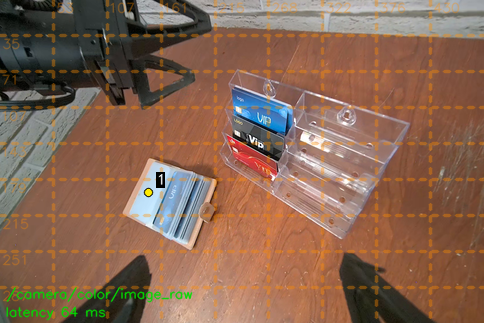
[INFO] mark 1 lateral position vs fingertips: left 0.175 m
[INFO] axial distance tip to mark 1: 0.217 m
